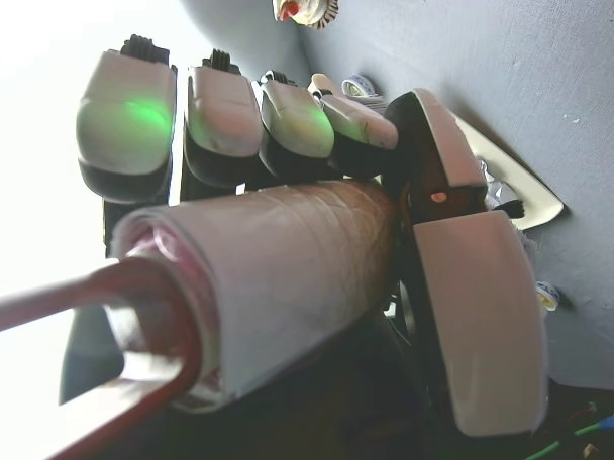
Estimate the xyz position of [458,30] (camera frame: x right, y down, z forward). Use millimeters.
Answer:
(110, -145, 234)

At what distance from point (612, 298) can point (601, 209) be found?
12.5cm

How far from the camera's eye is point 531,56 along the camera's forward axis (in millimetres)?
205

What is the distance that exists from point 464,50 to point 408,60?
0.198 feet

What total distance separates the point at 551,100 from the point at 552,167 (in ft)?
0.198

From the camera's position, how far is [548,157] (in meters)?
0.248

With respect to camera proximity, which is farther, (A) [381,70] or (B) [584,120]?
(A) [381,70]

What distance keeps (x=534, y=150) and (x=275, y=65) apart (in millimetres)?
322

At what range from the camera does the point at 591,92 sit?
0.191m

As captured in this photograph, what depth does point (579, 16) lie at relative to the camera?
0.557ft

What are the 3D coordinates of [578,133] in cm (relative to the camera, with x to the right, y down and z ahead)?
(18.8, -6.7, 21.6)

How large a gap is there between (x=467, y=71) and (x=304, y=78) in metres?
0.251

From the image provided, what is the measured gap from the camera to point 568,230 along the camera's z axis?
284 millimetres

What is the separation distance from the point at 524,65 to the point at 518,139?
0.211ft

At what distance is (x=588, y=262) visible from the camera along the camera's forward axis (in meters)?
0.291

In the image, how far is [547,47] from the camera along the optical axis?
7.62 inches

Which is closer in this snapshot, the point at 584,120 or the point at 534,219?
the point at 584,120

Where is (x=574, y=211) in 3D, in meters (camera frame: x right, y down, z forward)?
(0.227, -0.016, 0.263)

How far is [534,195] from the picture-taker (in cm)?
27.3

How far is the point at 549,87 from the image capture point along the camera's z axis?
0.209m
